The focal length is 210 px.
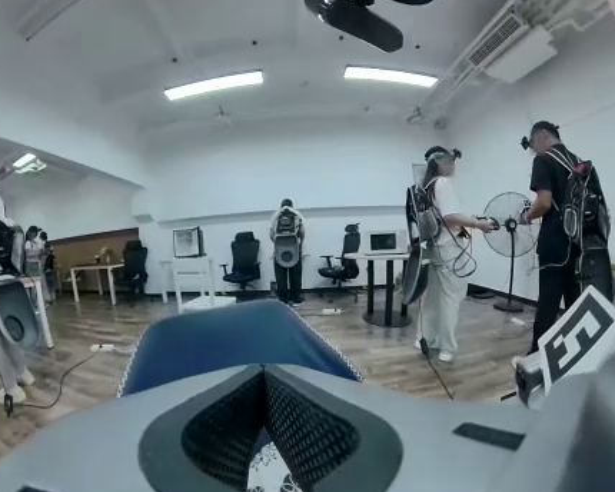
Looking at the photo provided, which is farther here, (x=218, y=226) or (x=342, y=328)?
(x=218, y=226)

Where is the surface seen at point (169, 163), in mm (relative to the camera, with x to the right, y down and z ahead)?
(-2327, -1495, 3159)

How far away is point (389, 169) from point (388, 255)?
215.5 cm

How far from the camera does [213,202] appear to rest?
3.317 meters

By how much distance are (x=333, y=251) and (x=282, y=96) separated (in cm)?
256.7

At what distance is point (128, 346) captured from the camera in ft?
4.581

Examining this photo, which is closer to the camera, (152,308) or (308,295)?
(152,308)

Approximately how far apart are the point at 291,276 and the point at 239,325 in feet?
8.922

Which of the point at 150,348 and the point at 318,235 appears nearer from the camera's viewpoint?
the point at 150,348

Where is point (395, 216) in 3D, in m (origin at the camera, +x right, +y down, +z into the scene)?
(1.493, -0.497, 3.687)

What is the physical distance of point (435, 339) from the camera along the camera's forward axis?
157.9 centimetres

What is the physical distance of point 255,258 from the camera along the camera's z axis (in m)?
3.377

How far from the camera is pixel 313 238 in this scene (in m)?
3.580

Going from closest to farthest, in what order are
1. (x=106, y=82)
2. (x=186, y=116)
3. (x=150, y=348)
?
(x=150, y=348) < (x=106, y=82) < (x=186, y=116)

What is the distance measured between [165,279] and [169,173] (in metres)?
1.873

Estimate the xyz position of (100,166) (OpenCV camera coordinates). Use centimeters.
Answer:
(-262.1, -112.3, 195.5)

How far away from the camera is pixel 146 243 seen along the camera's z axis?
3.189 meters

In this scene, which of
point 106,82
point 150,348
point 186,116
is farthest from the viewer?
point 186,116

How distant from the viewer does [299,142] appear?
340.4 centimetres

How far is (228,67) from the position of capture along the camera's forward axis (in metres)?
2.228

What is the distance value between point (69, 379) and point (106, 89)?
11.769 feet

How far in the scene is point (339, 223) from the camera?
3.614 m

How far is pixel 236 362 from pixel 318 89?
3632 millimetres
